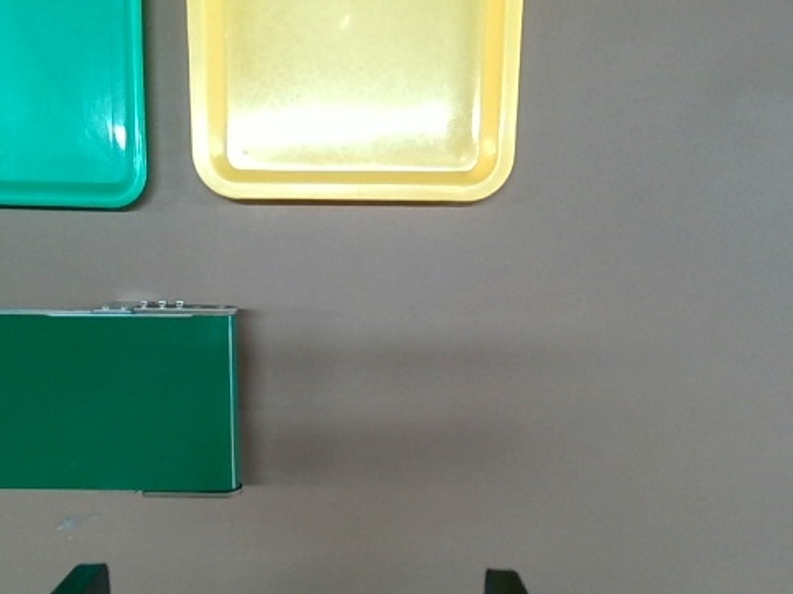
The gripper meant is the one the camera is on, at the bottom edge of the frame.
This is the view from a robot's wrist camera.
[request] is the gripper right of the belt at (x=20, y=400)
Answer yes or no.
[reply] yes
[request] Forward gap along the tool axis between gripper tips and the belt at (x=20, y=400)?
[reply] Approx. 35.6 centimetres.
